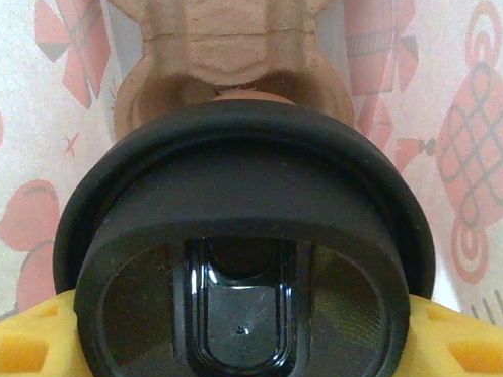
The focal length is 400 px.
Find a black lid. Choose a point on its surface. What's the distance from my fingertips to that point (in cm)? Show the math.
Where the fingertips would meet: at (252, 318), depth ≈ 9.3 cm
Black lid: at (242, 245), depth ≈ 7.6 cm
Ahead = object depth − fingertip depth = 7.6 − 9.3 = -1.7 cm
Right of the fingertips ≈ -0.2 cm
Down from the fingertips ≈ -2.0 cm
Total distance = √(ahead² + right² + down²) = √((-1.7)² + (-0.2)² + (-2.0)²) = 2.6 cm
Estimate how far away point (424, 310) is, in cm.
8.0
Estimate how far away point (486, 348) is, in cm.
6.7
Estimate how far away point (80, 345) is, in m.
0.073
